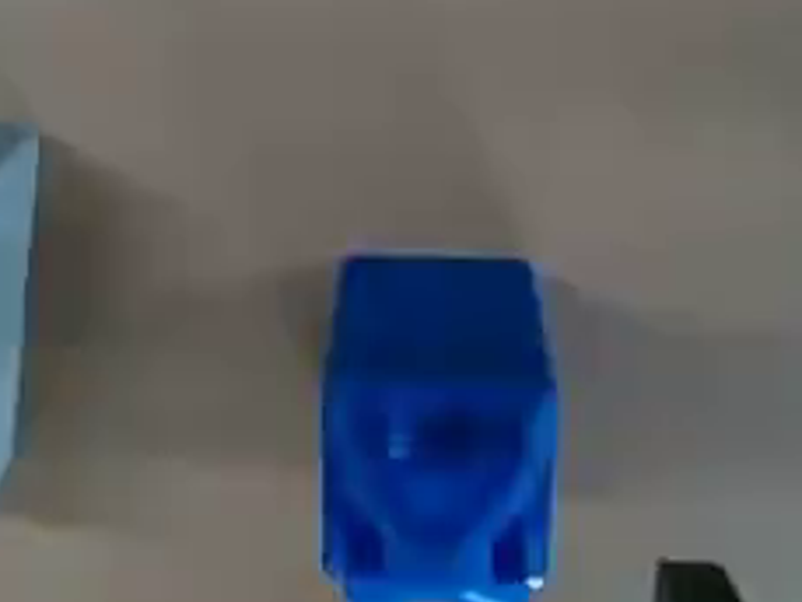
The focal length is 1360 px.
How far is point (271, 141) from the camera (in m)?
0.317
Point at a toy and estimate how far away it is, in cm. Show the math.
Position in the image: (439, 432)
Edges: (320, 437), (558, 437)
Span in pixels = 558 - 320 = 238 px
Actual span ≈ 4.5 cm
Depth = focal length × actual span / span in pixels = 1360 × 4.5 / 238 = 25.7 cm
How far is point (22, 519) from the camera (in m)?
0.347
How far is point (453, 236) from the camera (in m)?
0.320
